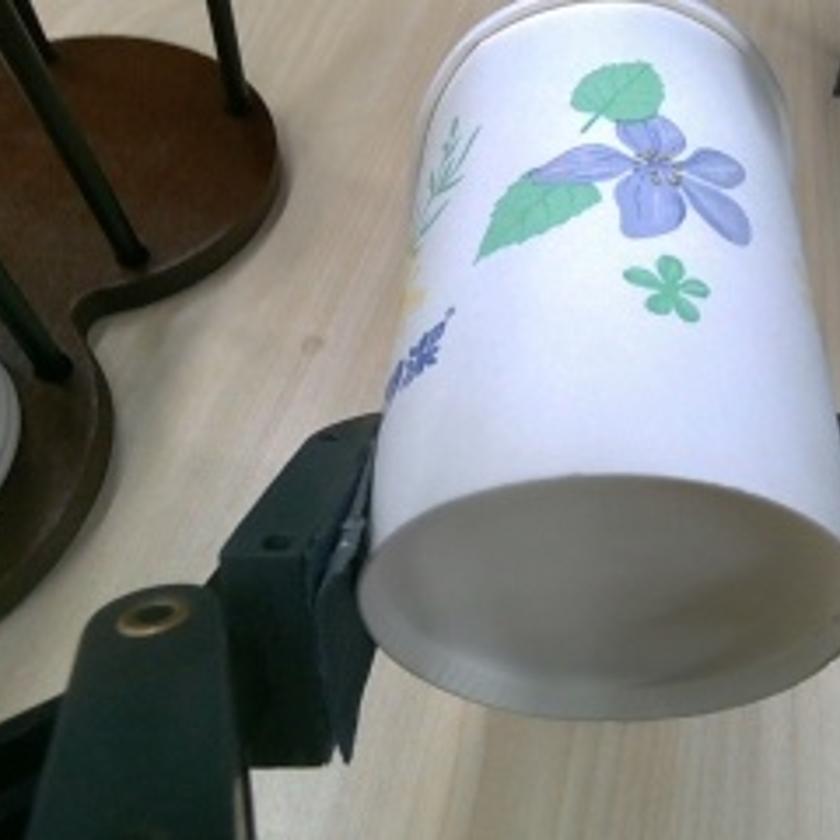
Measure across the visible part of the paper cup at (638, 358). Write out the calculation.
Physical span ~ 4.1 cm
Edges: (397, 358), (824, 358)
Apparent span = 824 - 397 = 427 px
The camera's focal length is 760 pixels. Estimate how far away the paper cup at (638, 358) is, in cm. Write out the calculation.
Depth = focal length * physical span / apparent span = 760 * 4.1 / 427 = 7.3 cm
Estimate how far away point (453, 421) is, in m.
0.063
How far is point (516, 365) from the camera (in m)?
0.063
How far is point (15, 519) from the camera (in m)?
0.162
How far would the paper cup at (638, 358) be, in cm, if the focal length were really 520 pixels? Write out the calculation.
Depth = focal length * physical span / apparent span = 520 * 4.1 / 427 = 5.0 cm
